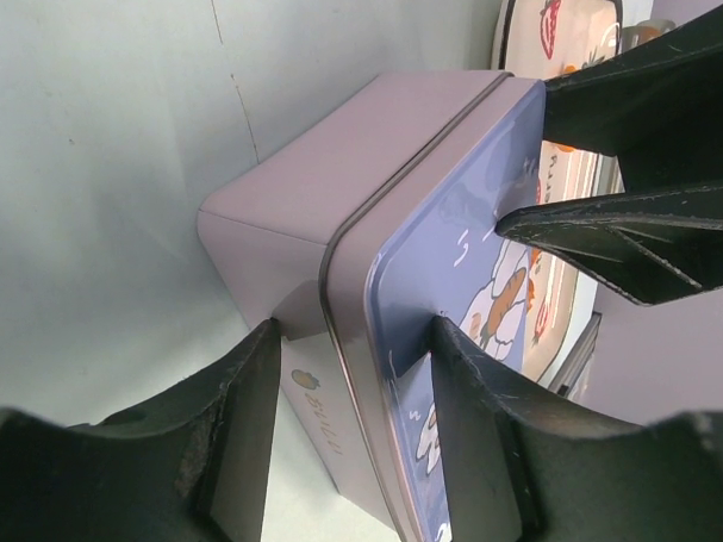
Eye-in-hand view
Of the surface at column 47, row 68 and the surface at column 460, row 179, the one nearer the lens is the surface at column 47, row 68.
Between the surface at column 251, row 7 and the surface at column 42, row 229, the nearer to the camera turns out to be the surface at column 42, row 229.
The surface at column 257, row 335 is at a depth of 12.5 centimeters.
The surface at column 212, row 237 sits 13.5 centimeters from the camera.
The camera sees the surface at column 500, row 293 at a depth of 19.4 centimeters.
